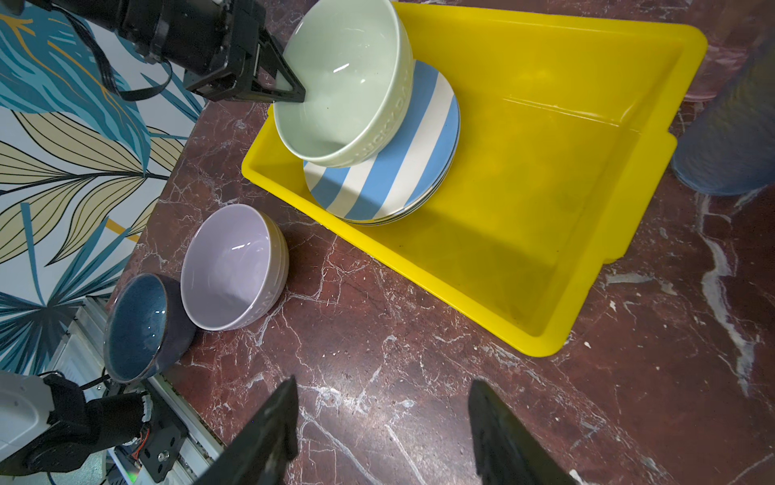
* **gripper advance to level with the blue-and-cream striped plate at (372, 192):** 24.6 cm
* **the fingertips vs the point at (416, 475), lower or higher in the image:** higher
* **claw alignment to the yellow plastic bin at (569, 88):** 19.0 cm to the right; 8.9 cm up
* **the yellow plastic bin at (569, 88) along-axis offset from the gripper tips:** 23.8 cm
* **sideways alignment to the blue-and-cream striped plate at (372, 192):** 0.5 cm to the left
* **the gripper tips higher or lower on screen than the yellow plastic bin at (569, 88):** lower
